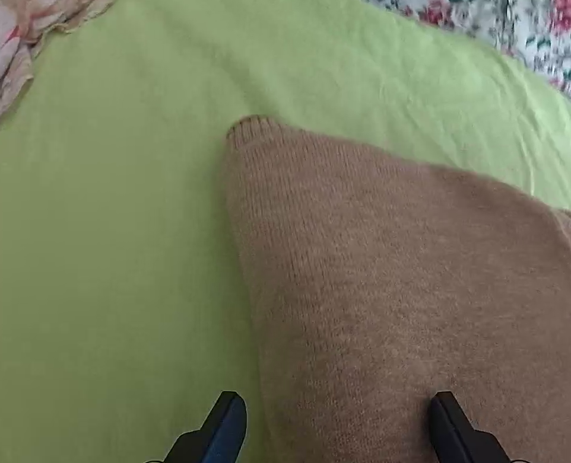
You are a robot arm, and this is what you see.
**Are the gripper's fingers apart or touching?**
Apart

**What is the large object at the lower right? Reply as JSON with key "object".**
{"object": "brown knitted fabric"}

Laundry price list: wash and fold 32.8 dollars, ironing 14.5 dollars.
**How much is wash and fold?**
32.8 dollars

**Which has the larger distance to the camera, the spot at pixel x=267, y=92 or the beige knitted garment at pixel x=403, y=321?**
the spot at pixel x=267, y=92

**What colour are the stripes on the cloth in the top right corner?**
The cloth in the top right corner has a floral pattern, not stripes.

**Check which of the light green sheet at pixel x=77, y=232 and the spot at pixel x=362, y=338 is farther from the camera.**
the light green sheet at pixel x=77, y=232

